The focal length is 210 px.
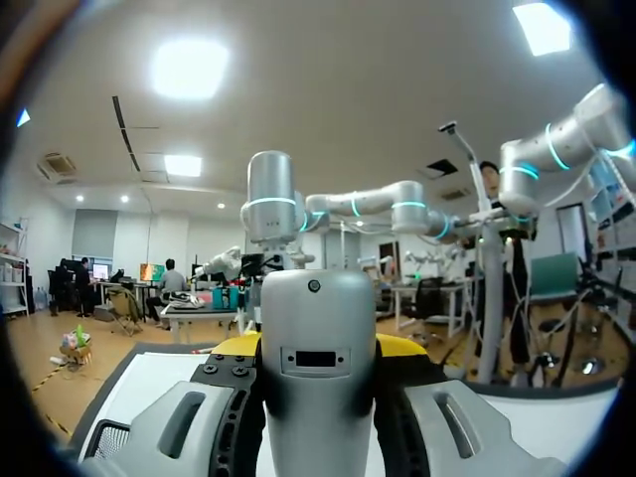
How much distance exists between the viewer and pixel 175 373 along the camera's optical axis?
32.9 centimetres

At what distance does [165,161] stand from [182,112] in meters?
1.153

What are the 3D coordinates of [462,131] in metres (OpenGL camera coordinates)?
(1.728, 1.419, -1.899)

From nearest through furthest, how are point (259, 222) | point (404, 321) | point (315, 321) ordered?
point (315, 321)
point (259, 222)
point (404, 321)

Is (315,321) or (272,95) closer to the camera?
(315,321)

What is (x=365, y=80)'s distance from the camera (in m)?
1.445

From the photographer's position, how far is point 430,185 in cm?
353.2

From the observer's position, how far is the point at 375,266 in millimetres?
4469

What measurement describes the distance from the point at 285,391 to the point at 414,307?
3.245 m

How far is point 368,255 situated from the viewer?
547.9 centimetres

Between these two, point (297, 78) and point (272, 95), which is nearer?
point (297, 78)

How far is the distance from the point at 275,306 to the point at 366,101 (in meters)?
2.255

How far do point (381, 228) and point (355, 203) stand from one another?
462.7 centimetres

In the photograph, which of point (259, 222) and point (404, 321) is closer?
point (259, 222)

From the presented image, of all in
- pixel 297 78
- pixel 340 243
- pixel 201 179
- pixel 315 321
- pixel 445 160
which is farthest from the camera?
pixel 340 243

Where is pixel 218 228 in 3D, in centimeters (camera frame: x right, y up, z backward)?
(-250.3, 42.8, -457.5)

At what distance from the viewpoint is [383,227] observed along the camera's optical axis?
17.038 ft

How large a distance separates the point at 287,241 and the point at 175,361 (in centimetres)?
44.8

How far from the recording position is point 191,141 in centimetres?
205.6

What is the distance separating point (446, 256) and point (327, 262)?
2780 millimetres

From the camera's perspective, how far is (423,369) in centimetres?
6.4

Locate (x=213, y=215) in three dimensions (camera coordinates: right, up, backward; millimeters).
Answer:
(-2633, 740, -4524)

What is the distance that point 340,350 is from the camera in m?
0.070
